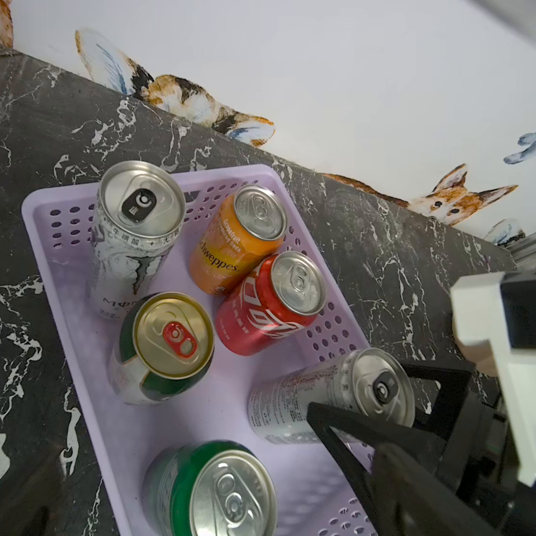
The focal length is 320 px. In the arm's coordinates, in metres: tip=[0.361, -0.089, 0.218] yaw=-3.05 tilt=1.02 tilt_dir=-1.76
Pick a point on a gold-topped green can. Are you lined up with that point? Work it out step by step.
Gold-topped green can: pixel (165, 343)
Going straight down, the gripper lands at: (119, 463)
Error right in the image ≈ 0.004 m
Error up in the image ≈ 0.062 m
Image right, in the arm's axes = (cos(yaw), sin(yaw)) = (cos(-3.05), sin(-3.05)) = (-0.996, -0.091)
Image up, in the arm's axes = (-sin(yaw), cos(yaw)) = (0.091, -0.996)
Move = error right * image right + error up * image up = 0.004 * (-0.996, -0.091) + 0.062 * (0.091, -0.996) = (0.002, -0.062) m
Target = tip + move = (0.361, -0.089) + (0.002, -0.062) = (0.363, -0.151) m
Distance to move = sqrt(0.002^2 + (-0.062)^2) = 0.062 m
Lined up (within 0.02 m)? 0.062 >= 0.02, so no
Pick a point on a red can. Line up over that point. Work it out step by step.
Red can: pixel (270, 308)
Going straight down, the gripper lands at: (119, 463)
Error right in the image ≈ 0.090 m
Error up in the image ≈ 0.103 m
Image right, in the arm's axes = (cos(yaw), sin(yaw)) = (cos(-3.05), sin(-3.05)) = (-0.996, -0.091)
Image up, in the arm's axes = (-sin(yaw), cos(yaw)) = (0.091, -0.996)
Move = error right * image right + error up * image up = 0.090 * (-0.996, -0.091) + 0.103 * (0.091, -0.996) = (-0.080, -0.111) m
Target = tip + move = (0.361, -0.089) + (-0.080, -0.111) = (0.281, -0.200) m
Distance to move = sqrt((-0.080)^2 + (-0.111)^2) = 0.137 m
Lined up before the move (within 0.02 m)? 0.137 >= 0.02, so no
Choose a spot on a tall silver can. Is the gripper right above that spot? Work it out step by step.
Tall silver can: pixel (300, 403)
Going straight down, the gripper lands at: (119, 463)
Error right in the image ≈ 0.120 m
Error up in the image ≈ 0.037 m
Image right, in the arm's axes = (cos(yaw), sin(yaw)) = (cos(-3.05), sin(-3.05)) = (-0.996, -0.091)
Image up, in the arm's axes = (-sin(yaw), cos(yaw)) = (0.091, -0.996)
Move = error right * image right + error up * image up = 0.120 * (-0.996, -0.091) + 0.037 * (0.091, -0.996) = (-0.116, -0.048) m
Target = tip + move = (0.361, -0.089) + (-0.116, -0.048) = (0.245, -0.137) m
Distance to move = sqrt((-0.116)^2 + (-0.048)^2) = 0.126 m
Lined up (within 0.02 m)? 0.126 >= 0.02, so no
